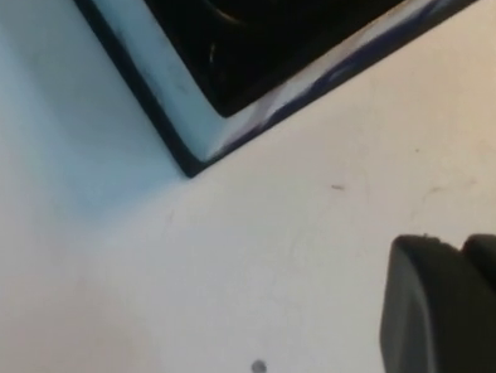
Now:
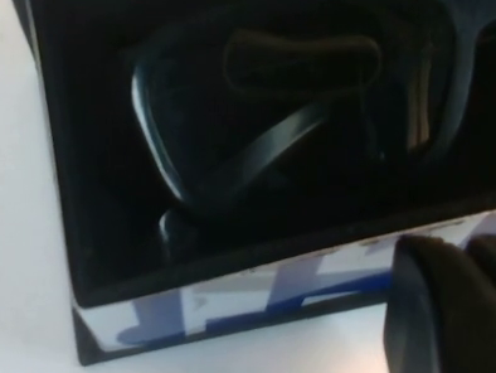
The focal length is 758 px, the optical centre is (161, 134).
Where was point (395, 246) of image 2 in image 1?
on the gripper
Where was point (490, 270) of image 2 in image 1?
on the gripper
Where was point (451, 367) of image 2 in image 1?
on the gripper
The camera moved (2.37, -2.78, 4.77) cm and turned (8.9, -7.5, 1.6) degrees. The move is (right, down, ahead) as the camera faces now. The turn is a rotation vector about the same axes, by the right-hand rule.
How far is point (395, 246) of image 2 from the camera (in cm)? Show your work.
Same point in image 1: it moves with the camera, so can't triangulate
Estimated depth ~ 11.4 cm
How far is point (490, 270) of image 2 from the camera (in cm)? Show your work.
Same point in image 1: it moves with the camera, so can't triangulate
Estimated depth ~ 10.0 cm
